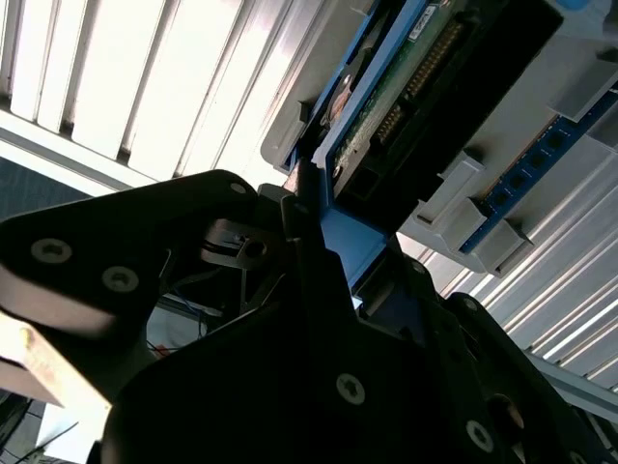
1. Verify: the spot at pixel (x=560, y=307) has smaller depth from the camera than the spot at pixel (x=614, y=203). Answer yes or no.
No
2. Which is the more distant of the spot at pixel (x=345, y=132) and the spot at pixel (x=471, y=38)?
The spot at pixel (x=345, y=132)
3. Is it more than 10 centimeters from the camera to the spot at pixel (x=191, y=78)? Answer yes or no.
Yes
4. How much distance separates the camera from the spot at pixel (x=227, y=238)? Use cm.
10.2 centimeters
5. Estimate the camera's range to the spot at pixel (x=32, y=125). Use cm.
25.6 centimeters
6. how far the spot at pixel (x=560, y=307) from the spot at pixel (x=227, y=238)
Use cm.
34.8 centimeters
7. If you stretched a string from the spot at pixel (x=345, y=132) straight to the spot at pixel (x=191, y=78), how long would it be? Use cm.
14.3 centimeters
